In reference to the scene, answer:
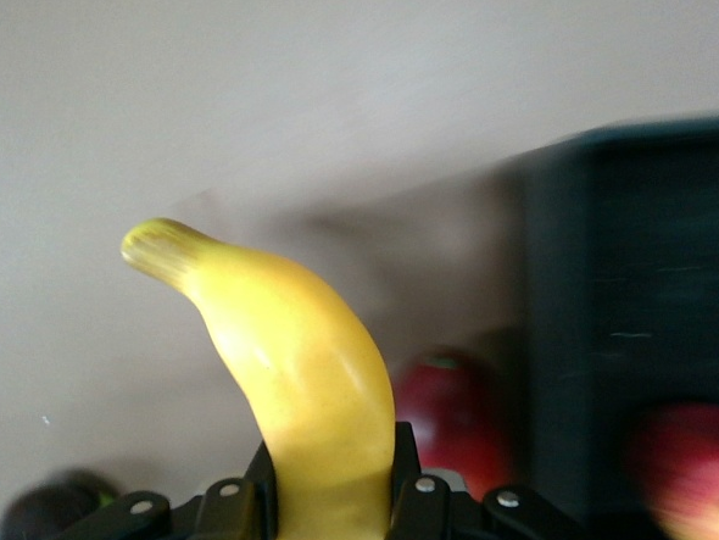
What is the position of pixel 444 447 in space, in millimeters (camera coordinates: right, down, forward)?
(39, 82, 216)

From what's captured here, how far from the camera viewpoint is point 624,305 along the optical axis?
0.814 ft

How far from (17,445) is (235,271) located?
0.254 meters

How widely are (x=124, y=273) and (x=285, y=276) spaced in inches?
6.17

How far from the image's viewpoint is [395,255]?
0.816 ft

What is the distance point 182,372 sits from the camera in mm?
272

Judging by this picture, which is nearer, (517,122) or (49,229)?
(517,122)

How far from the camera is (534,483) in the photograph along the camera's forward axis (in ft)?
0.921

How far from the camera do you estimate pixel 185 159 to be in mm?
242

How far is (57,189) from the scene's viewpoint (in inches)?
9.81

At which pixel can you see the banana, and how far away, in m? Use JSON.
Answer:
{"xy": [296, 376], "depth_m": 0.127}

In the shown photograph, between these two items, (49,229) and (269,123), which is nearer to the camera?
(269,123)

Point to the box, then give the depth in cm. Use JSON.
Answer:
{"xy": [635, 302], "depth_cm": 24.7}

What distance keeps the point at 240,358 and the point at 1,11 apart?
223 mm

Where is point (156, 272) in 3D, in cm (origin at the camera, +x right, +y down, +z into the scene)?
(-6.4, 0.1, 15.0)

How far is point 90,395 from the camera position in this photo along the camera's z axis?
28.0 centimetres

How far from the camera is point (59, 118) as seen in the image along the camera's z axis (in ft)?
0.787

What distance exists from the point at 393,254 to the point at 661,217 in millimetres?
138

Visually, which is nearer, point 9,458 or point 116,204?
point 116,204
